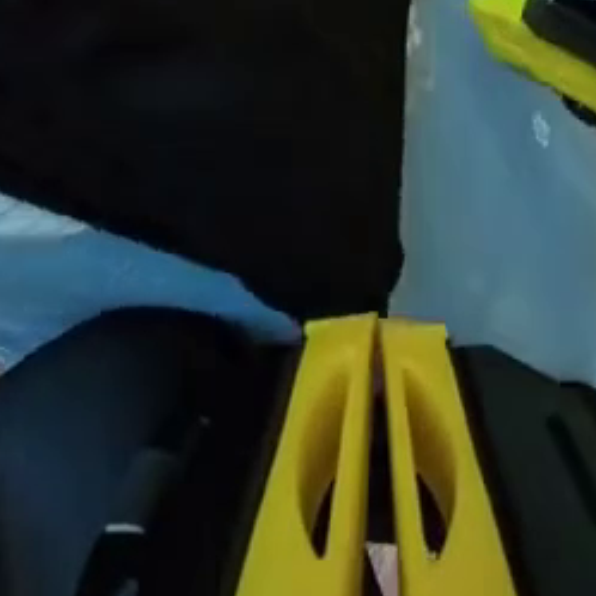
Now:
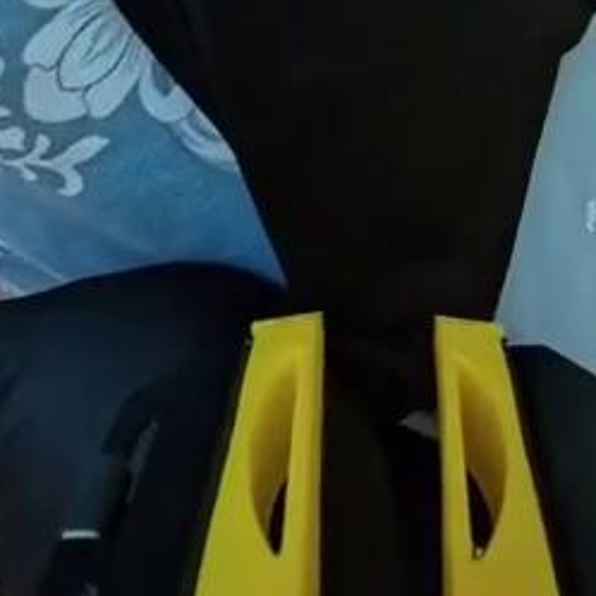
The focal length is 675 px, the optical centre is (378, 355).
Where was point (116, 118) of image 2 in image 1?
out of view
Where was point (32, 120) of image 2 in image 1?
out of view
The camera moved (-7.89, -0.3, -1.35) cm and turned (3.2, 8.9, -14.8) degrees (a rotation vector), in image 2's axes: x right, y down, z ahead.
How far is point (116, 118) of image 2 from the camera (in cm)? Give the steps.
Match in image 1: out of view, so can't triangulate
Depth ≈ 15.5 cm
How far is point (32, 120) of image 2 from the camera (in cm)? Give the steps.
Match in image 1: out of view, so can't triangulate
Depth ≈ 15.0 cm
